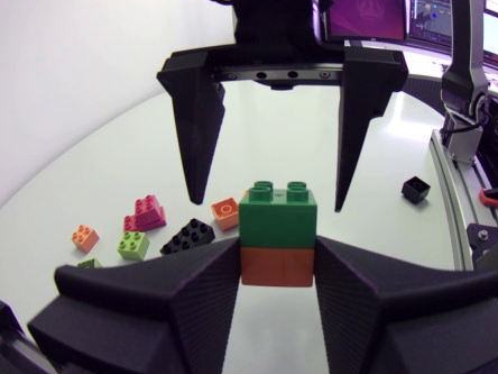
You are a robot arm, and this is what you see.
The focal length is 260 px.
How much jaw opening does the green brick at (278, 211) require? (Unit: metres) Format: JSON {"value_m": 0.032}
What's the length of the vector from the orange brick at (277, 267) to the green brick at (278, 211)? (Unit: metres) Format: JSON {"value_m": 0.026}
